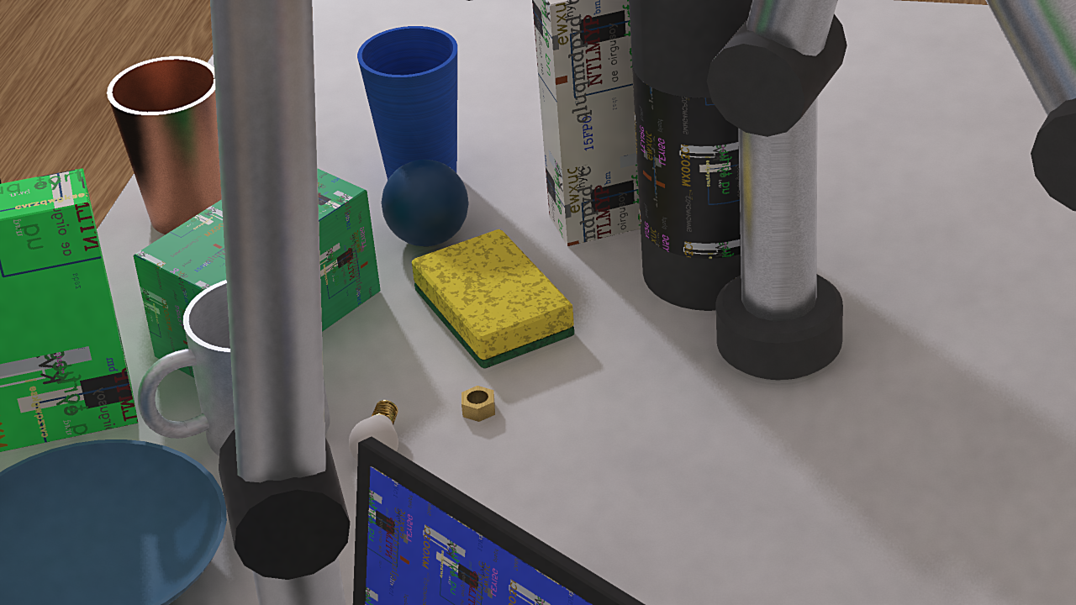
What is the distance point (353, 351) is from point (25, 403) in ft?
0.66

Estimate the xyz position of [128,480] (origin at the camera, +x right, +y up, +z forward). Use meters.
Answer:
(-0.234, -0.102, 1.303)

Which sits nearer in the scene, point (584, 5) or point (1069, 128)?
point (1069, 128)

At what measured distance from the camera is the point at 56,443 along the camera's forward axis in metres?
1.36

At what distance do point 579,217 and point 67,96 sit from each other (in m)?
2.22

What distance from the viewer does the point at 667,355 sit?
4.547ft

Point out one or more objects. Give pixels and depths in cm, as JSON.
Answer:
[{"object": "cup", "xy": [171, 137], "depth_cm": 146.9}, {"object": "nut", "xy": [476, 398], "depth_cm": 135.9}]

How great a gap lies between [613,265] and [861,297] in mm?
161

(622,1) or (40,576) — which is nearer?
(40,576)

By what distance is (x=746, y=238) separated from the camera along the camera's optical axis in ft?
4.35

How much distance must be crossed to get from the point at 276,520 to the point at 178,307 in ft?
1.09

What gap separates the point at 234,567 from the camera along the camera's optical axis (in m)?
1.26

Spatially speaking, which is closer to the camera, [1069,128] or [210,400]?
[1069,128]

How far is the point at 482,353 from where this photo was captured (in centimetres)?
138.0

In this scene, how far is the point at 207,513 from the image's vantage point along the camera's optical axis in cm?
126.7

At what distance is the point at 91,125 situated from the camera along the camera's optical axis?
347.0 centimetres

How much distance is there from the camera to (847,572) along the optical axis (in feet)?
4.02

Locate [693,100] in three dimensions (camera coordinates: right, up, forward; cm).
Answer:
(9.1, 11.8, 132.9)
